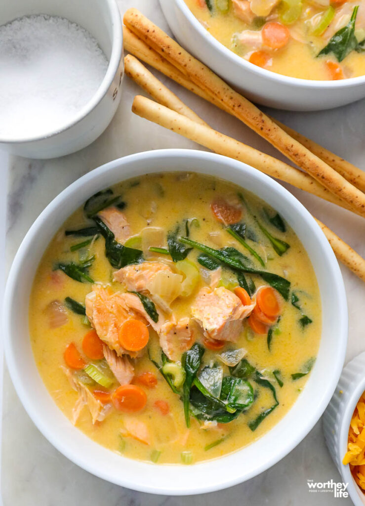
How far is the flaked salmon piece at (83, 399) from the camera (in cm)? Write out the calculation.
Endpoints: (60, 366), (110, 408)
Actual size ~ 3.6 cm
Apparent size = sqrt((110 - 60)**2 + (408 - 366)**2) = 65 px
Focal length ~ 1120 px
Distance = focal length * actual size / apparent size = 1120 * 3.6 / 65 = 62.0 cm
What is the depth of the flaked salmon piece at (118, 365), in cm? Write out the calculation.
Endpoints: (104, 344), (129, 384)
Actual size ~ 2.5 cm
Apparent size = sqrt((129 - 104)**2 + (384 - 344)**2) = 47 px
Distance = focal length * actual size / apparent size = 1120 * 2.5 / 47 = 59.6 cm
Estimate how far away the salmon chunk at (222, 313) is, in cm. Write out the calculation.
Endpoints: (193, 302), (241, 328)
Actual size ~ 2.9 cm
Apparent size = sqrt((241 - 193)**2 + (328 - 302)**2) = 55 px
Distance = focal length * actual size / apparent size = 1120 * 2.9 / 55 = 59.1 cm
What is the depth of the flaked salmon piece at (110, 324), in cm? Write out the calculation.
Endpoints: (87, 294), (142, 349)
Actual size ~ 4.2 cm
Apparent size = sqrt((142 - 87)**2 + (349 - 294)**2) = 78 px
Distance = focal length * actual size / apparent size = 1120 * 4.2 / 78 = 60.3 cm
